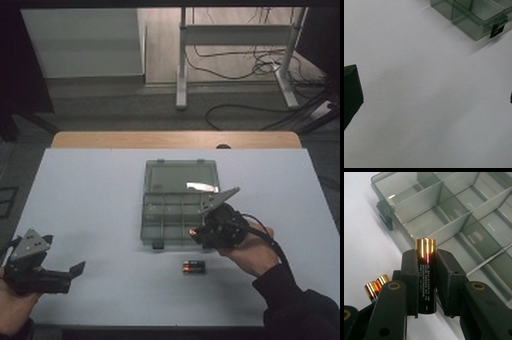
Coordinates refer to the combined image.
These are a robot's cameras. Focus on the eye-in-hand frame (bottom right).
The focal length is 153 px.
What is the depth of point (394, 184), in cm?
19.2
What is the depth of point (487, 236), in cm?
14.6
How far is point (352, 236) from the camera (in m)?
0.197
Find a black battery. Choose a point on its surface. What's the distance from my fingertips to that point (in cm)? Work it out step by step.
Where the fingertips would meet: at (423, 264), depth ~ 11.2 cm
Black battery: at (424, 277), depth ~ 9.6 cm
Forward = object depth - fingertip depth = 9.6 - 11.2 = -1.6 cm
Right of the fingertips ~ 0.0 cm
Down from the fingertips ~ 0.7 cm
Distance = sqrt(forward**2 + right**2 + down**2) = sqrt((-1.6)**2 + 0.0**2 + 0.7**2) = 1.7 cm
